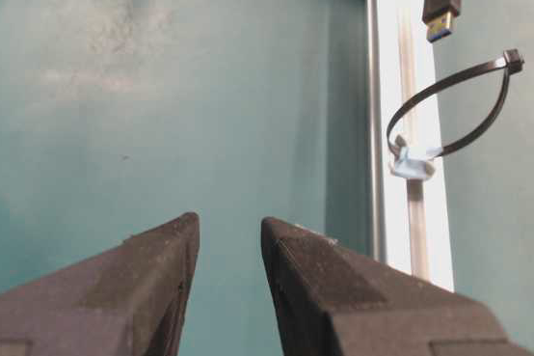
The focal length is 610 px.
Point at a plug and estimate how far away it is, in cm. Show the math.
Pixel: (440, 0)
Edges: (423, 7), (460, 12)
Size in pixels = √((460 − 423)² + (12 − 7)²) = 37 px
Physical size ≈ 1.5 cm
Distance from the camera = focal length × physical size / size in pixels = 610 × 1.5 / 37 = 24.7 cm
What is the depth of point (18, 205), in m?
0.310
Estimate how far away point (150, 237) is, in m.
0.119
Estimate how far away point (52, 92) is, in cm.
34.5
